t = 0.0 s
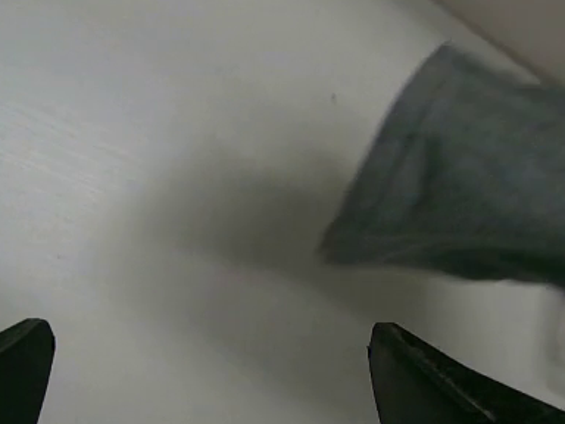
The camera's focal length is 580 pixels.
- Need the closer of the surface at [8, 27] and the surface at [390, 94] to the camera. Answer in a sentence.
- The surface at [8, 27] and the surface at [390, 94] differ in depth, and the closer of them is the surface at [8, 27].
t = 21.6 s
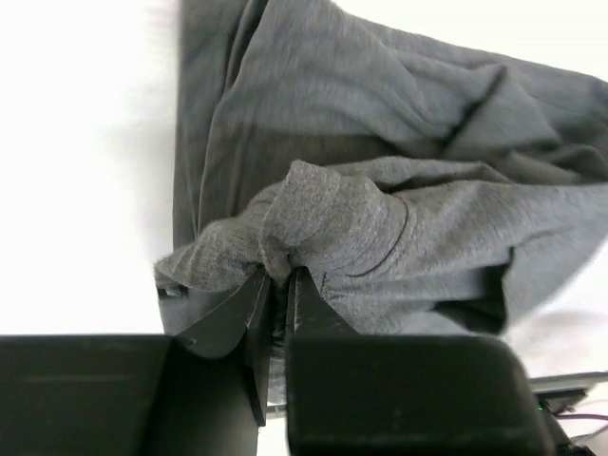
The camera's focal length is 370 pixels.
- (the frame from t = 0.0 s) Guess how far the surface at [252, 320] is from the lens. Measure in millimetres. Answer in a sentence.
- From where the picture was taken, the surface at [252, 320] is about 513 mm away.
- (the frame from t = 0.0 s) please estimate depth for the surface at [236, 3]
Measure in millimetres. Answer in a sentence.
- In camera coordinates, the surface at [236, 3] has a depth of 546 mm.
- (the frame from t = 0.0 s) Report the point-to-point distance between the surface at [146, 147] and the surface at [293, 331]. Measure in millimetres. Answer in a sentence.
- From the surface at [146, 147] to the surface at [293, 331] it is 213 mm.
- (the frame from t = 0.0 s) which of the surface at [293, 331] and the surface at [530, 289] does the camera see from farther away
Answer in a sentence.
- Depth comparison of the surface at [293, 331] and the surface at [530, 289]: the farther is the surface at [530, 289].
